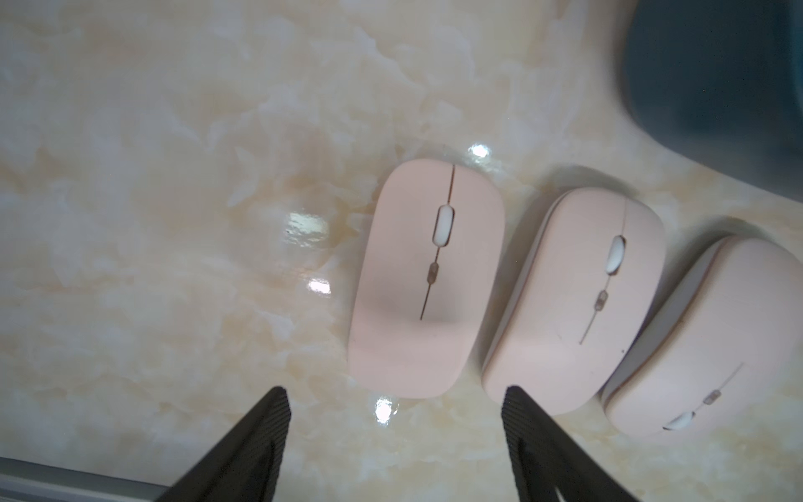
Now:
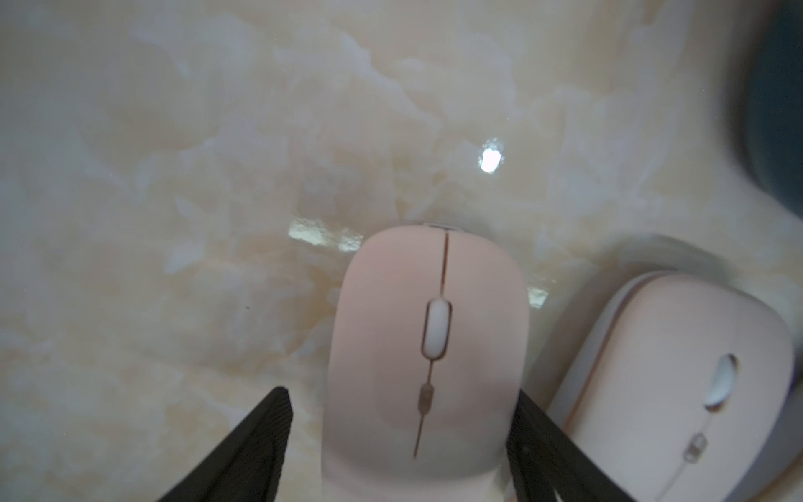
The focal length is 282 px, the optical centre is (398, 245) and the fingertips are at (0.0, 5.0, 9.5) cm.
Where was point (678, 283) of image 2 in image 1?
[587, 191]
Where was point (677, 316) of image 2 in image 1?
[586, 212]
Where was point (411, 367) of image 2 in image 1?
[424, 252]
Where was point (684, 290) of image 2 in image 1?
[590, 195]
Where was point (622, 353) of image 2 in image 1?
[551, 239]
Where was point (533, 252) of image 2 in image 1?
[493, 181]
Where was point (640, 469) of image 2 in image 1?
[567, 318]
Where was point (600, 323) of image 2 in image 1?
[540, 226]
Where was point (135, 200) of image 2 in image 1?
[205, 151]
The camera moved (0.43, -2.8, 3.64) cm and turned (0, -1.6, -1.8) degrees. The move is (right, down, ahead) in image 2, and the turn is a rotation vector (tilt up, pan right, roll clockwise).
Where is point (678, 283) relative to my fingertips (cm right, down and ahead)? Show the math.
In image 1: (587, 191)
Lens distortion: small, but non-square pixels can throw off triangulation
Estimated depth ≈ 7.8 cm
Right of the camera = (x − centre x) × depth / focal length = (678 − 398) × 7.8 / 282 = 7.7 cm
Down from the camera = (y − centre y) × depth / focal length = (283 − 245) × 7.8 / 282 = 1.1 cm
Offset = (right, down, depth) − fingertips = (7.7, 1.1, 7.8) − (0.0, 5.0, 9.5) = (7.7, -3.9, -1.7) cm
Between the fingers? no
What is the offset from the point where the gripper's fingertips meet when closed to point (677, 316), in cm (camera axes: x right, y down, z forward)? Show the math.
In image 1: (586, 212)
Lens distortion: small, but non-square pixels can throw off triangulation
Estimated depth ≈ 7.6 cm
Right of the camera = (x − centre x) × depth / focal length = (677 − 398) × 7.6 / 282 = 7.5 cm
Down from the camera = (y − centre y) × depth / focal length = (316 − 245) × 7.6 / 282 = 1.9 cm
Offset = (right, down, depth) − fingertips = (7.5, 1.9, 7.6) − (0.0, 5.0, 9.5) = (7.5, -3.1, -1.9) cm
Between the fingers? no
